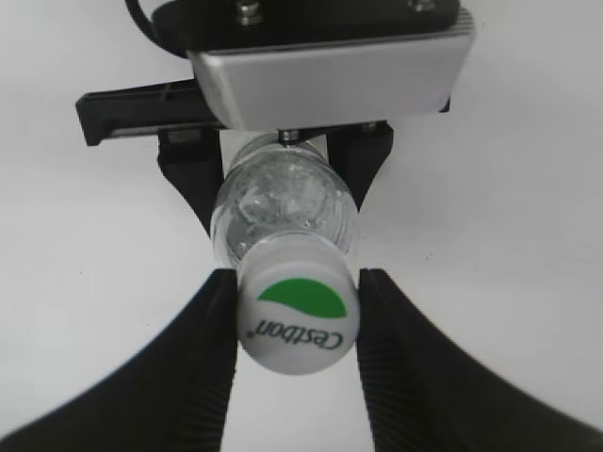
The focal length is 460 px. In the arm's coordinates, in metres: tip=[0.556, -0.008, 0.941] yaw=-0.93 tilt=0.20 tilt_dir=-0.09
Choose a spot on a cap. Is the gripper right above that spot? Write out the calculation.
Cap: at (297, 319)
Where the gripper would land: (299, 305)
Offset right in the image ~ -0.002 m
Offset up in the image ~ 0.002 m
Image right, in the arm's axes = (cos(yaw), sin(yaw)) = (cos(-0.93), sin(-0.93)) = (0.598, -0.802)
Image up, in the arm's axes = (-sin(yaw), cos(yaw)) = (0.802, 0.598)
Move = offset right * image right + offset up * image up = -0.002 * (0.598, -0.802) + 0.002 * (0.802, 0.598) = (0.000, 0.003) m
New position = tip + move = (0.556, -0.008) + (0.000, 0.003) = (0.556, -0.005) m
Distance to move = sqrt(0.000**2 + 0.003**2) = 0.003 m
Lined up (within 0.02 m)? 0.003 < 0.02, so yes
